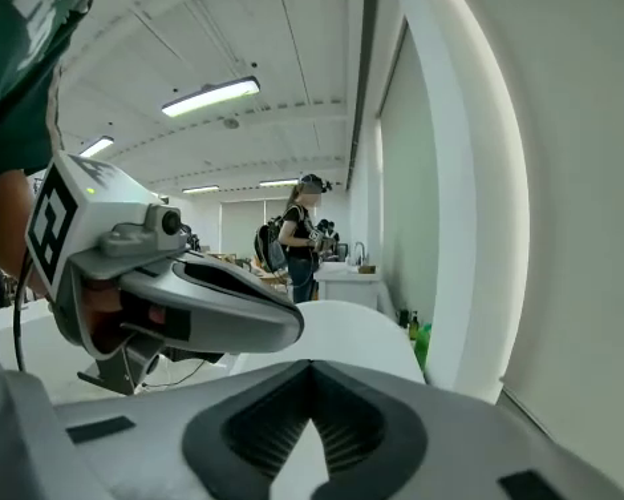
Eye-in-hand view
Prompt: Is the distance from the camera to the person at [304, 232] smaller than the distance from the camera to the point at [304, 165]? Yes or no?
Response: Yes

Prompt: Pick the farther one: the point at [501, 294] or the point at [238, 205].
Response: Looks like the point at [238, 205].

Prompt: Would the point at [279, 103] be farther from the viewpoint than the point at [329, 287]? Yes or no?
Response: Yes

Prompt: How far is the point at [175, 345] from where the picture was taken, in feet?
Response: It's about 0.3 ft away.

